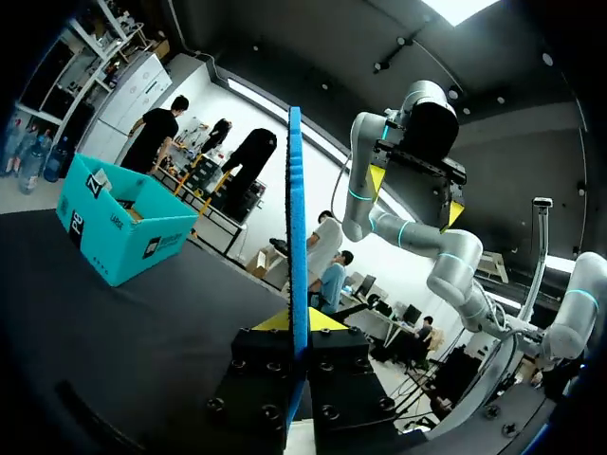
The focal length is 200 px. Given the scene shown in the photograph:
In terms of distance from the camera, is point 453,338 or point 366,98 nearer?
point 366,98

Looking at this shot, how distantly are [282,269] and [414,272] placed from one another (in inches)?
116.69

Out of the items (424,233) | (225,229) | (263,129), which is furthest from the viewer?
(225,229)

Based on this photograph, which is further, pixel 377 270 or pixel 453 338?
pixel 453 338

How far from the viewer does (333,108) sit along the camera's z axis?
2.83 meters

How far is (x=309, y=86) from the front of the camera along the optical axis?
2.71 m

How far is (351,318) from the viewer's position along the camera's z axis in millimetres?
3651

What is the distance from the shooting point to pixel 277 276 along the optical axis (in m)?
3.01

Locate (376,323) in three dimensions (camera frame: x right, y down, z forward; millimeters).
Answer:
(1592, 1957, 3770)

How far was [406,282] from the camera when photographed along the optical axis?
3859 mm

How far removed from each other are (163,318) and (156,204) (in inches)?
18.55

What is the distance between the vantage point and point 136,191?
0.54 m

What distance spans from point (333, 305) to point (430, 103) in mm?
2554

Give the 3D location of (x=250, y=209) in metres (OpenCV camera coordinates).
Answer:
(-0.711, -0.314, 2.731)

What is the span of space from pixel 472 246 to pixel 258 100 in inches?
134.33

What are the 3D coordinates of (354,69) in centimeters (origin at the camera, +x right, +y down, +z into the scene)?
(72.5, -225.0, 201.7)

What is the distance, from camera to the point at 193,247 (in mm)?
774

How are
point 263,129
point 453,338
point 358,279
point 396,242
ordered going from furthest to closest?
point 453,338, point 358,279, point 263,129, point 396,242

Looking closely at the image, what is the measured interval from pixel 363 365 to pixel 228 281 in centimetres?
74.3

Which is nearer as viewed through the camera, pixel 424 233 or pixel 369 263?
pixel 424 233

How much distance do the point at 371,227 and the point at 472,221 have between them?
13.283 feet

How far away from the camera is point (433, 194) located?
3.30 m

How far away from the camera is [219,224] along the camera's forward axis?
3.07m
